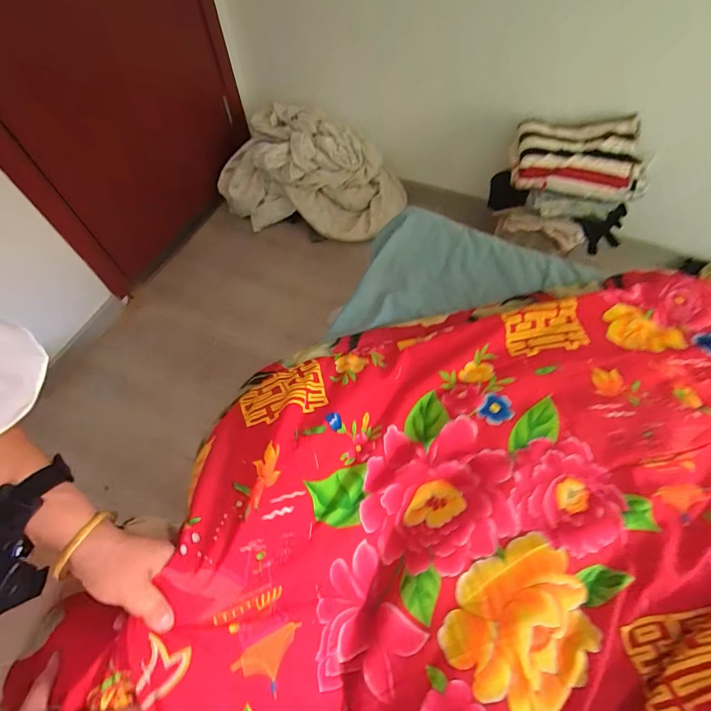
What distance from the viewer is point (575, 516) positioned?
22.63 inches

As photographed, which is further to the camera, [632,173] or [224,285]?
[224,285]

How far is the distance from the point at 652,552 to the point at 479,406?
0.321 metres

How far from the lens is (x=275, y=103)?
1.217 m

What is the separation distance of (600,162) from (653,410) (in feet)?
2.450

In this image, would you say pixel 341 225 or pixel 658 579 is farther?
pixel 341 225

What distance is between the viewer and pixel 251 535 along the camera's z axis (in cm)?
41.5

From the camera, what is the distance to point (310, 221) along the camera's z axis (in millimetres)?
1421

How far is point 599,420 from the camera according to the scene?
2.156 ft

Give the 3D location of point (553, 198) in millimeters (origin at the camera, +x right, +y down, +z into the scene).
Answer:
(579, -460, 1105)

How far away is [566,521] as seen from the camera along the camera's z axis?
22.51 inches

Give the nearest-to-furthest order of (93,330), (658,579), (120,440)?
(658,579) < (120,440) < (93,330)

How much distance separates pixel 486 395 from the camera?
68.6 centimetres

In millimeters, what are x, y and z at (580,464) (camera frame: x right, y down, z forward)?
(371, 180, 622)

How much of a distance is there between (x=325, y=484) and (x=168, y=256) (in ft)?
4.113

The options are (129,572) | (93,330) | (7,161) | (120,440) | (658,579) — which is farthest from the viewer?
(93,330)

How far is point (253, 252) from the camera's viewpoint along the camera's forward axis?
4.635 feet

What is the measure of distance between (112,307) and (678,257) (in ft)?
6.313

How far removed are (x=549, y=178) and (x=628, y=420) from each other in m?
0.744

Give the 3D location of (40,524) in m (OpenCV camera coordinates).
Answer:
(-0.267, 0.143, 0.320)

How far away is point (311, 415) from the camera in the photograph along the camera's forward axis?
59.5 cm

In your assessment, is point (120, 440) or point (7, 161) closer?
point (7, 161)

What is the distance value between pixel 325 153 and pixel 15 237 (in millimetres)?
890
